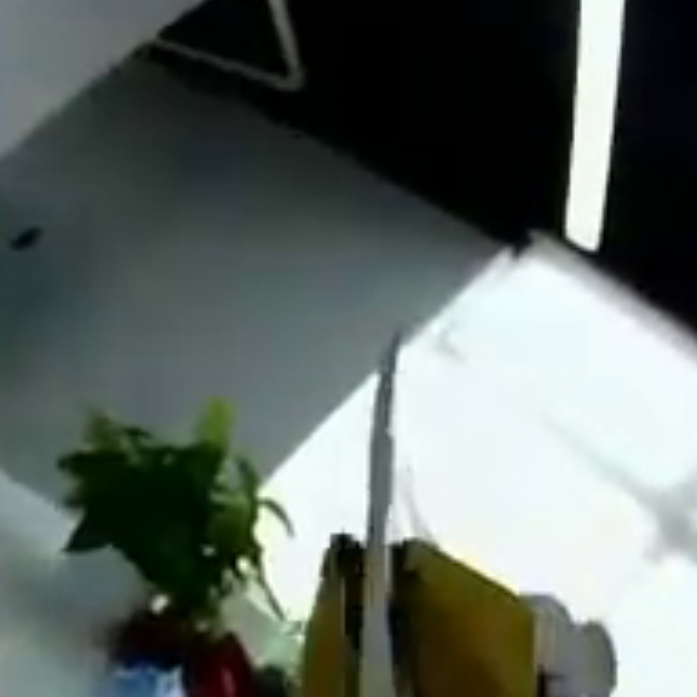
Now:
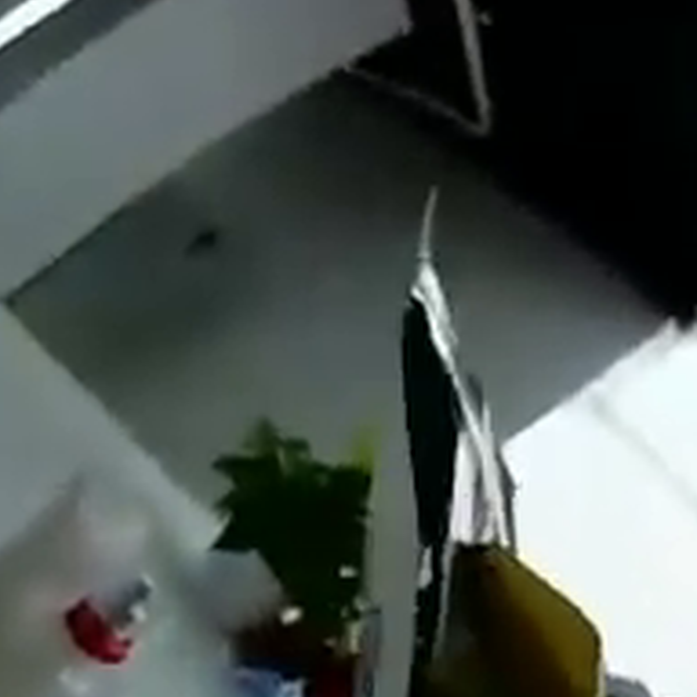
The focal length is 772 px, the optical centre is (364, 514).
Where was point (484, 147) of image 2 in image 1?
[297, 101]
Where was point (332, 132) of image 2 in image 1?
[137, 105]
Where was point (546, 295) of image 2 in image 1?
[375, 241]
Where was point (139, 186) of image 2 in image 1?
out of view
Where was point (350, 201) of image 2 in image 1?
[168, 175]
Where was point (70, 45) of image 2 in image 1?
out of view
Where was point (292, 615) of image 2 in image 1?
[160, 603]
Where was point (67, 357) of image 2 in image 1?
out of view
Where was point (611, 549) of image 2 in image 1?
[475, 483]
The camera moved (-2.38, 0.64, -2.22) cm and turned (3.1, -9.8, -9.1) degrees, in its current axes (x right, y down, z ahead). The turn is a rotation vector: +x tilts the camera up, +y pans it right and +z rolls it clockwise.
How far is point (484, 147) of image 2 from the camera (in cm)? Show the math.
Match in image 1: (297, 101)
Lens distortion: too large to triangulate
Depth by eye ≈ 330.7 cm
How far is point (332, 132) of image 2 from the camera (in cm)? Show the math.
Match in image 1: (137, 105)
Lens distortion: too large to triangulate
Depth by eye ≈ 350.6 cm
